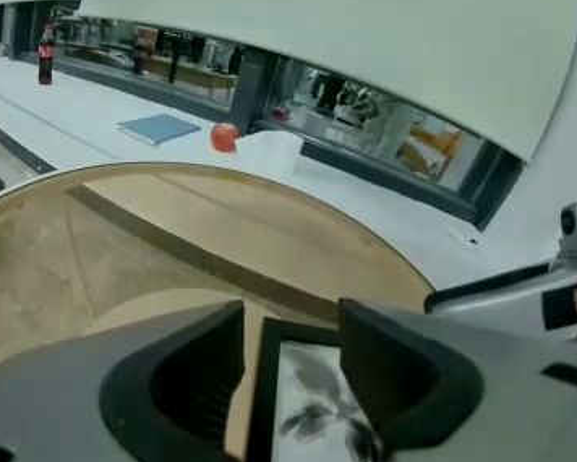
Tell me the distance between the camera and the point at (287, 404).
[1] 9.8 cm
[2] 16.1 cm
Answer:
2
Tell me the distance between the camera and the point at (303, 198).
[1] 73.2 cm
[2] 43.1 cm
[3] 124.5 cm
[4] 211.8 cm
Answer:
2
Tell me the distance between the camera and the point at (396, 294).
[1] 34.2 cm
[2] 10.4 cm
[3] 15.4 cm
[4] 23.0 cm
Answer:
1
Tell me the distance between the camera and the point at (161, 182).
[1] 16.0 cm
[2] 24.4 cm
[3] 57.4 cm
[4] 37.5 cm
Answer:
4
Tell me the distance between the camera and the point at (446, 91).
[1] 14.9 cm
[2] 27.3 cm
[3] 50.0 cm
Answer:
3
